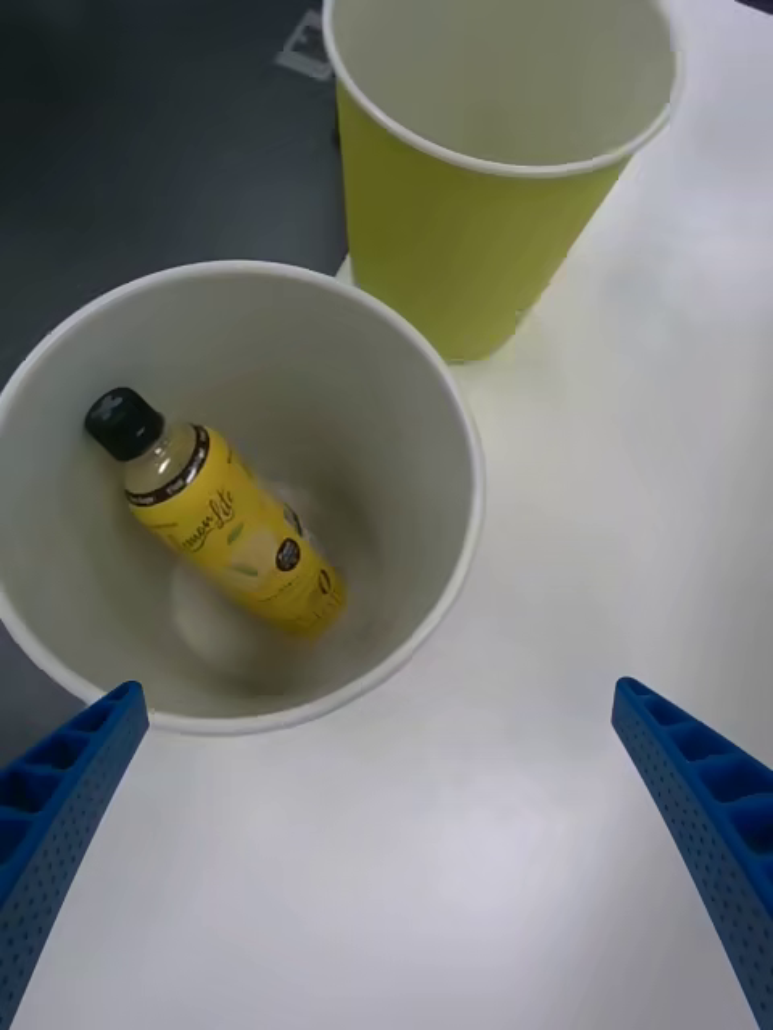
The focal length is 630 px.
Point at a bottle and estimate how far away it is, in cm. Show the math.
Pixel: (221, 530)
Opposite edges: (176, 550), (252, 474)
Apparent span = sqrt((252 - 176)^2 + (550 - 474)^2) = 107 px
True span ≈ 5.7 cm
Depth = focal length * true span / apparent span = 630 * 5.7 / 107 = 33.6 cm
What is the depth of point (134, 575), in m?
0.37
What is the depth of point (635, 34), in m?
0.39
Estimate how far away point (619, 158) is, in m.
0.34
